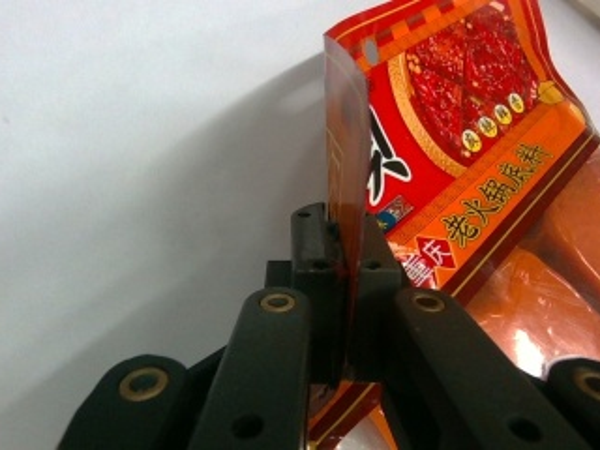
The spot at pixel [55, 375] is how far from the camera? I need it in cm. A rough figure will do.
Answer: 9 cm
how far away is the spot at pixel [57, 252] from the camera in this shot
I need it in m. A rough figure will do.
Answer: 0.10 m
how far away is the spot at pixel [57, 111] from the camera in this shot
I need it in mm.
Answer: 116 mm
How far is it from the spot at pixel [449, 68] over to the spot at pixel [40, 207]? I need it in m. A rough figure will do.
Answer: 0.13 m
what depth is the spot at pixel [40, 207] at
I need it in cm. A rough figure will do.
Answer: 10 cm
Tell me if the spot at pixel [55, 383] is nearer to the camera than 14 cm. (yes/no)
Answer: yes
